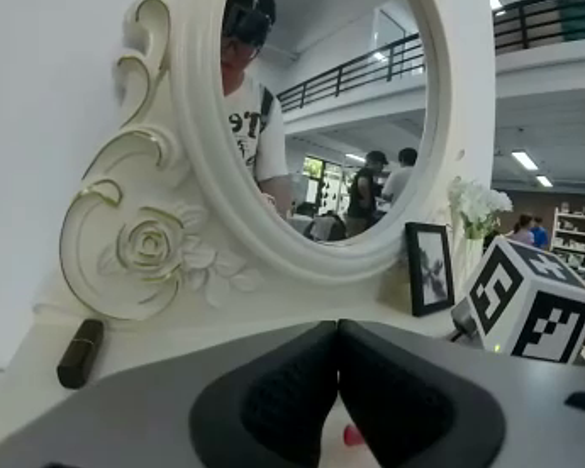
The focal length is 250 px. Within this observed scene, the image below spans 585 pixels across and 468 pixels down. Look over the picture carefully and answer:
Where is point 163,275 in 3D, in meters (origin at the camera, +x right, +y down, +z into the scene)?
(-0.123, 0.041, 0.241)

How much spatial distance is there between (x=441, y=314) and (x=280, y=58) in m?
0.499

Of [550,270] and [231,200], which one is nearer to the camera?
[550,270]

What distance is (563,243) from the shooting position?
341.2cm

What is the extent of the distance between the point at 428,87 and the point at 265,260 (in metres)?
0.521

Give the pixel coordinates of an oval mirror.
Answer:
(321, 89)

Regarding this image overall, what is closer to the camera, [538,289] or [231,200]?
[538,289]

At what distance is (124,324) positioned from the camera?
246 millimetres

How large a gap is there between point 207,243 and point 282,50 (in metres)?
0.284

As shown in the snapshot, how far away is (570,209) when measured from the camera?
3259 mm

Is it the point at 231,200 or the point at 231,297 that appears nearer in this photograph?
the point at 231,200

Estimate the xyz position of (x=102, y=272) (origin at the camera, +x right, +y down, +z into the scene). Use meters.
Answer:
(-0.184, 0.041, 0.229)

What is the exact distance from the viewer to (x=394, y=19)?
40.8 cm

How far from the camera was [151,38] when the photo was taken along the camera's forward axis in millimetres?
196

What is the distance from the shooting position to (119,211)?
0.229 meters

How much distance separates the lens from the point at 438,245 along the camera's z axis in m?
0.440

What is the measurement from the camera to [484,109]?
585 millimetres

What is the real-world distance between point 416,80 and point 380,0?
0.638ft
